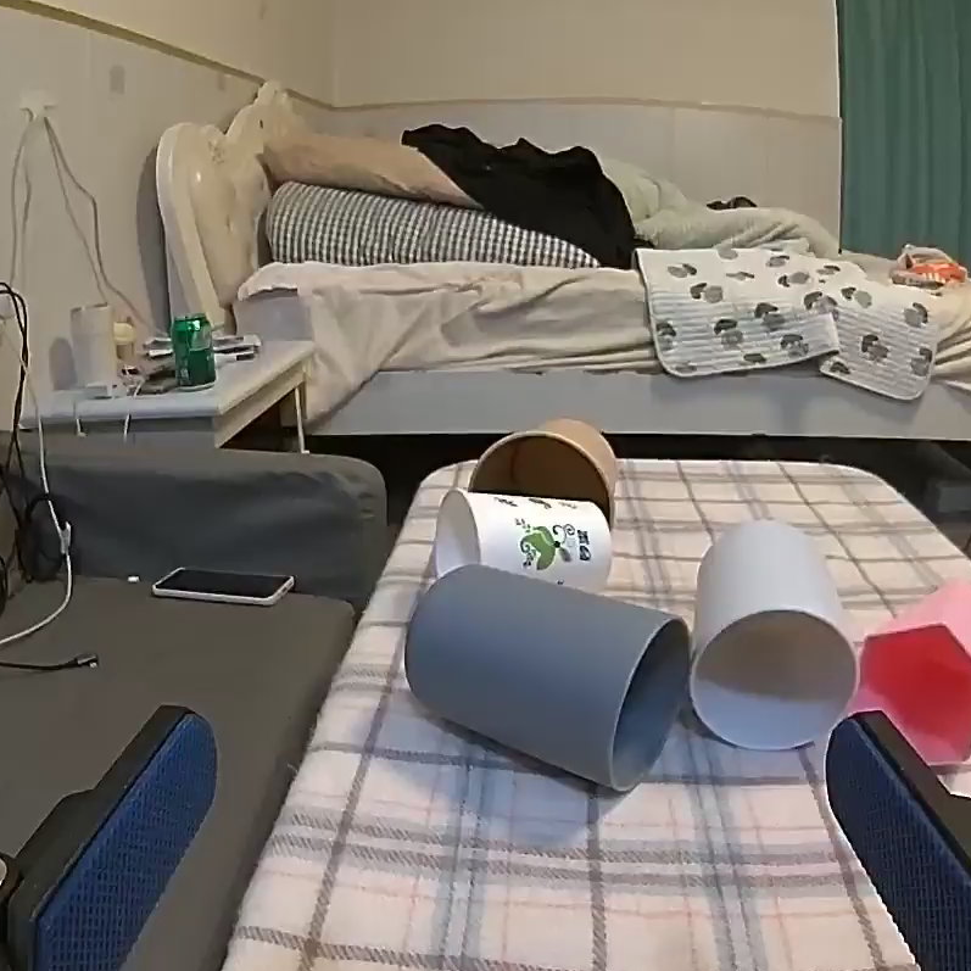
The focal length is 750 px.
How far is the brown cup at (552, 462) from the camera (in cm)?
44.7
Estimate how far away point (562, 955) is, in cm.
20.5
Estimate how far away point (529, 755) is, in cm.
28.2
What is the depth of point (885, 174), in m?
2.736
